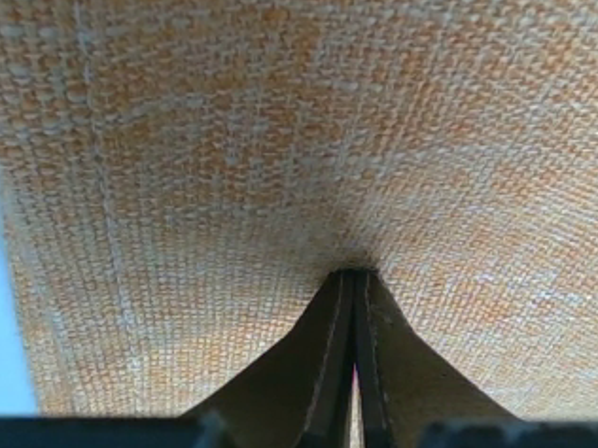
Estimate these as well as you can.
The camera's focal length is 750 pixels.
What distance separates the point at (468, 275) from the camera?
141 millimeters.
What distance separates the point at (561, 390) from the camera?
192 millimeters.
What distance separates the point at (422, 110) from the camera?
102 millimeters.
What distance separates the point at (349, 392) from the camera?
85 millimeters.
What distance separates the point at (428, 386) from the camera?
85 millimeters.
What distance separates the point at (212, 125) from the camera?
101 millimeters.
